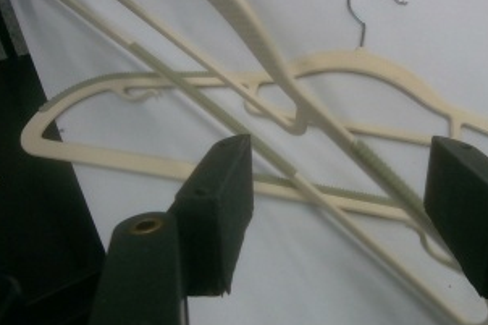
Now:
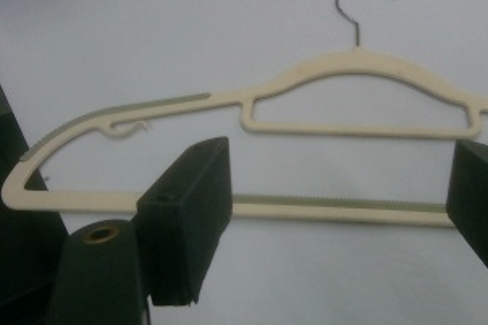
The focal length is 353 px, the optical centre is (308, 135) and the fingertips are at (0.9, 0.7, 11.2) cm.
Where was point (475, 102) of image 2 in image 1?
[459, 115]
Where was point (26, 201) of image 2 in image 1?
[42, 149]
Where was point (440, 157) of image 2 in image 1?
[418, 161]
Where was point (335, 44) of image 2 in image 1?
[340, 42]
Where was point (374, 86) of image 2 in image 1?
[370, 87]
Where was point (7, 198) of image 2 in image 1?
[25, 143]
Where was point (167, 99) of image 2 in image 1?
[179, 71]
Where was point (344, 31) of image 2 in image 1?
[351, 30]
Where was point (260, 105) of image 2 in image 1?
[264, 90]
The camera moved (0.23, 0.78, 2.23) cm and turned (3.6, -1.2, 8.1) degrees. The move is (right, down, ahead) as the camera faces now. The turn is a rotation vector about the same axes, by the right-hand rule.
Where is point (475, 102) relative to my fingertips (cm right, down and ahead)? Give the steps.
In image 1: (459, 115)
Lens distortion: small
With the camera's turn undone = (459, 115) rotated by (-3.6, 1.2, -8.1) degrees = (464, 115)
Disparity in y = 115 − 102 = 13 px
Pixels from centre = 115 − 135 = -20 px
Depth = (focal length × move down − pixels from centre × move ahead) ÷ disparity = (353 × 0.78 − (-20) × 2.23) ÷ 13 = (275.34 − (-44.6)) ÷ 13 = 319.94 ÷ 13 = 24.6 cm
Right of the camera ≈ 11.8 cm
Down from the camera ≈ -2.3 cm
From the fingertips = (right, down, depth) − fingertips = (11.8, -2.3, 24.6) − (0.9, 0.7, 11.2) = (10.9, -3.0, 13.4) cm
Between the fingers? no
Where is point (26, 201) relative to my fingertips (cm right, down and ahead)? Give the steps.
In image 1: (42, 149)
Lens distortion: small
With the camera's turn undone = (42, 149) rotated by (-3.6, 1.2, -8.1) degrees = (58, 207)
Disparity in x = 58 − 26 = 32 px
Pixels from centre = 58 − 308 = -250 px
Depth = (focal length × move right − pixels from centre × move ahead) ÷ disparity = (353 × 0.23 − (-250) × 2.23) ÷ 32 = (81.19 − (-557.5)) ÷ 32 = 638.69 ÷ 32 = 20.0 cm
Right of the camera ≈ -16.2 cm
Down from the camera ≈ 3.8 cm
From the fingertips = (right, down, depth) − fingertips = (-16.2, 3.8, 20.0) − (0.9, 0.7, 11.2) = (-17.1, 3.1, 8.8) cm
Between the fingers? no
